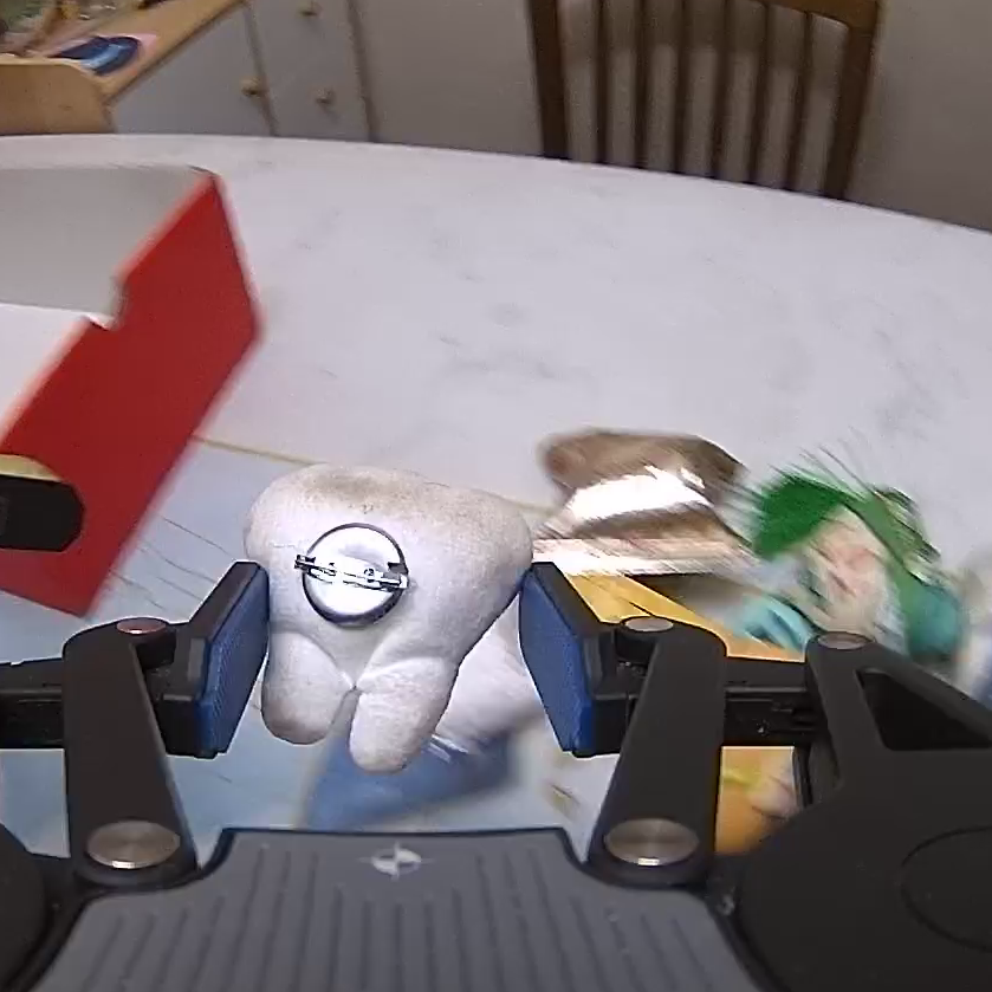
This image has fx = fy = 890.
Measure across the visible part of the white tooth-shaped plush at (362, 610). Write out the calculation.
Real size ≈ 4.6 cm
Endpoints: (314, 741), (413, 475)
Size in pixels = √((413 − 314)² + (741 − 475)²) = 284 px
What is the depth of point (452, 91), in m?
1.315
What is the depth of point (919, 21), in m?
0.977
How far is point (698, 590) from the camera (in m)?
0.351
